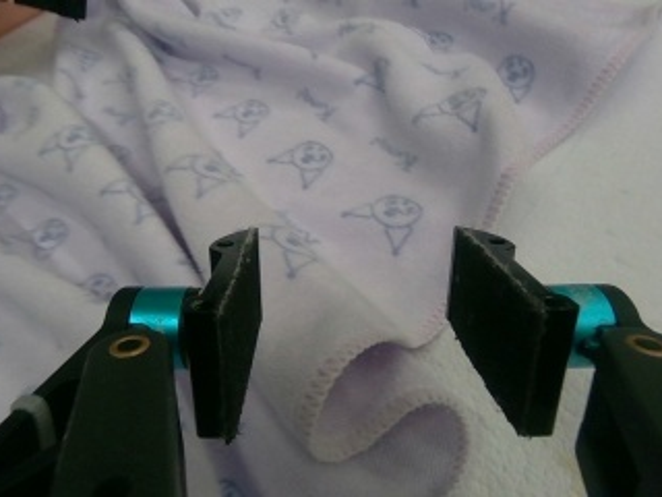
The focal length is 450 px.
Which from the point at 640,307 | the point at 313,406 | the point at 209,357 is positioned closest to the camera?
the point at 209,357

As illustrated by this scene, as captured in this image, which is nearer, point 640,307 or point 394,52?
point 640,307

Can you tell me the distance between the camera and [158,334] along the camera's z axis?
70 millimetres

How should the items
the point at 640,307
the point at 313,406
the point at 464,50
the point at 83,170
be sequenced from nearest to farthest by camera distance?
1. the point at 313,406
2. the point at 640,307
3. the point at 83,170
4. the point at 464,50

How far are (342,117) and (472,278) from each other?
147mm

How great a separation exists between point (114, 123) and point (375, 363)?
0.196 meters

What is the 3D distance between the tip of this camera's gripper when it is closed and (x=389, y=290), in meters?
0.056

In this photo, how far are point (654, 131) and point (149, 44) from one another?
0.884 ft

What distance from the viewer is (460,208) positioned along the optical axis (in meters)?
0.179

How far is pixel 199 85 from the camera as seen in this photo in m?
0.252

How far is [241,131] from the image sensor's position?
0.226m

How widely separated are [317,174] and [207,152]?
0.168 ft

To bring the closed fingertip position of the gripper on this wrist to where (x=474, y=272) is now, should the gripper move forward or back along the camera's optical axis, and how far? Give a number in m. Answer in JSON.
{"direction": "back", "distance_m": 0.020}

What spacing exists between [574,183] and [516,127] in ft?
0.103

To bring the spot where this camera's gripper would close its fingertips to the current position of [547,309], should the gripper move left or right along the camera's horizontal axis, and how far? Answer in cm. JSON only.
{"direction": "right", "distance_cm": 3.0}

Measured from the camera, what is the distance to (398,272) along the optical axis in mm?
169

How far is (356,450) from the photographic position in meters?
0.108

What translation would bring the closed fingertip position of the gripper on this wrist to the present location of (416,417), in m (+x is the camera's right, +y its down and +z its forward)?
(0.019, 0.037, 0.005)

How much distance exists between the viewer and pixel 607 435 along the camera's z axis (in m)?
0.067

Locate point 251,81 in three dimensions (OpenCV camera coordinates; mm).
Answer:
(-44, -92, 245)

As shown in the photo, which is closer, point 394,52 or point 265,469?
point 265,469

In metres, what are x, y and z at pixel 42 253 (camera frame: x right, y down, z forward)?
(-0.128, 0.002, 0.193)

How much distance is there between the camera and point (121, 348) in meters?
0.068

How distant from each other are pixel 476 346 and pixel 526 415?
0.70 inches

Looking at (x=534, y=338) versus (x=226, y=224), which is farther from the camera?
(x=226, y=224)

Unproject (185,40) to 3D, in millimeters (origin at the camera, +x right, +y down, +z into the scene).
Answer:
(-85, -122, 258)

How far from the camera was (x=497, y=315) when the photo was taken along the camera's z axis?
84 mm
